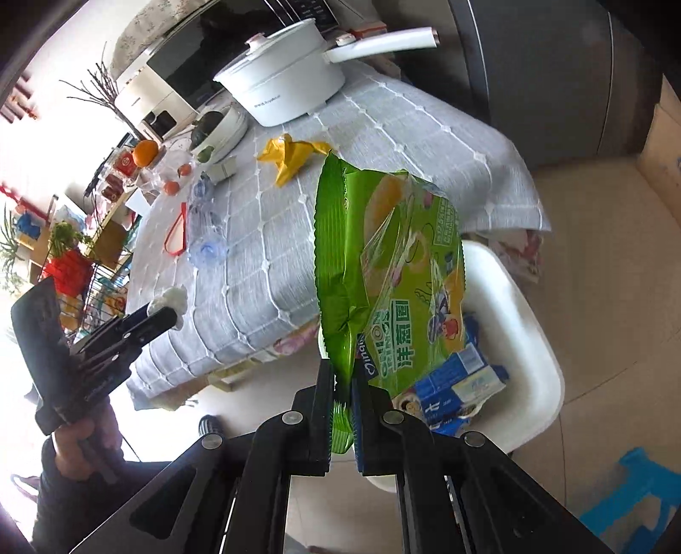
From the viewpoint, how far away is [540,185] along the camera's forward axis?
1.569 feet

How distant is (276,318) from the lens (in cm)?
30.0

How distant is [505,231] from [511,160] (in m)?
0.095

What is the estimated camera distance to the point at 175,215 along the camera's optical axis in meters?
0.513

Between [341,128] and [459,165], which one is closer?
[459,165]

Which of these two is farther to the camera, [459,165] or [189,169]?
[189,169]

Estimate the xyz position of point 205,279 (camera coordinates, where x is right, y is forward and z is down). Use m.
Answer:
(-0.205, 0.355, -0.030)

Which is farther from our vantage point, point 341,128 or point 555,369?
point 341,128

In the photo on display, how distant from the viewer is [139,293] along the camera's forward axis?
449mm

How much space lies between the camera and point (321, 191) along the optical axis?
9.9 cm

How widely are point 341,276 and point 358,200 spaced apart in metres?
0.031

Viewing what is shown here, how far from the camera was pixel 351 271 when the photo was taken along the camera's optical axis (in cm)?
9.7

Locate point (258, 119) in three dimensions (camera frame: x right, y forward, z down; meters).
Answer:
(-0.175, 0.430, -0.375)

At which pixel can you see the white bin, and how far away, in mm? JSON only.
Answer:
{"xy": [511, 307], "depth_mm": 240}

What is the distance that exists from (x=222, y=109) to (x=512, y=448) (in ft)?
2.663

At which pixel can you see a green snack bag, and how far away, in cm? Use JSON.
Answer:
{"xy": [383, 264], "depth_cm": 10.8}

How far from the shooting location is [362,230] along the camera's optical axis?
9.9cm

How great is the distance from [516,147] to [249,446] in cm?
65.4

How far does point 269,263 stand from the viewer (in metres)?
0.306
